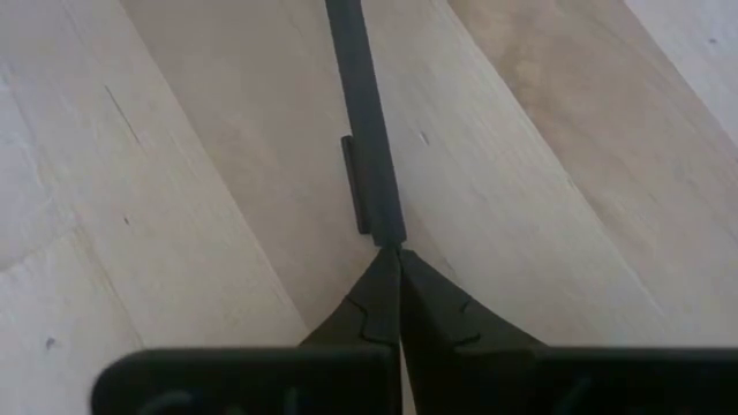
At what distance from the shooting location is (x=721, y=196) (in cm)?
10.6

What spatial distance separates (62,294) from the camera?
0.112 meters

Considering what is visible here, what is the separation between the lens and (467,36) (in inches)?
4.44

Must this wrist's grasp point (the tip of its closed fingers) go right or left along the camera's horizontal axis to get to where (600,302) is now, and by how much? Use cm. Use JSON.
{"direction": "right", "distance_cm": 5.5}

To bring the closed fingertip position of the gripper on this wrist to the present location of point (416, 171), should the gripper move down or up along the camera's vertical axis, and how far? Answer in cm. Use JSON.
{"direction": "up", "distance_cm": 2.9}

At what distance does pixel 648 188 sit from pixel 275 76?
11.5cm

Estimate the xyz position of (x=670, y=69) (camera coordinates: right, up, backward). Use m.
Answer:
(0.089, 0.041, -0.110)

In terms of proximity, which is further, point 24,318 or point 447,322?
point 24,318

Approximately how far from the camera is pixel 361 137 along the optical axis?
10.7cm

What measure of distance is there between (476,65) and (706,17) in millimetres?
69

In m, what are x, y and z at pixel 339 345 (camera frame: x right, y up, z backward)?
(-0.004, -0.021, -0.056)

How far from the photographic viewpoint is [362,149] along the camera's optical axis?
0.106 m

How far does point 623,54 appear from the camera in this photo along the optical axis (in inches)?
4.35

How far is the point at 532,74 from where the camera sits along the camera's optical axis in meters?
0.111

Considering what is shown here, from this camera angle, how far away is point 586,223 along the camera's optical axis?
0.352ft

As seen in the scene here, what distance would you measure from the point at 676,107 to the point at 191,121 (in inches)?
5.68

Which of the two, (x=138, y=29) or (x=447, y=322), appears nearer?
(x=447, y=322)

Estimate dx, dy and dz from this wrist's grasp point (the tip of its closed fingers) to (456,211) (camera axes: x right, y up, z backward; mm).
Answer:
(14, 17, 2)

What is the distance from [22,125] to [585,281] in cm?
17.7

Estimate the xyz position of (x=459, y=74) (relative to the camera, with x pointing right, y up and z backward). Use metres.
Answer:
(0.027, 0.040, -0.112)

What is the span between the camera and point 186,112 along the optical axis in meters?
0.115

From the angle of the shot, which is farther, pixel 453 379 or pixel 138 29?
pixel 138 29

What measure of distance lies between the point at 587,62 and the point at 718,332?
8.5 cm

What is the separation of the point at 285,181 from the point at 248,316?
0.041 metres

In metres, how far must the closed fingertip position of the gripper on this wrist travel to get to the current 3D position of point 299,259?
0.031
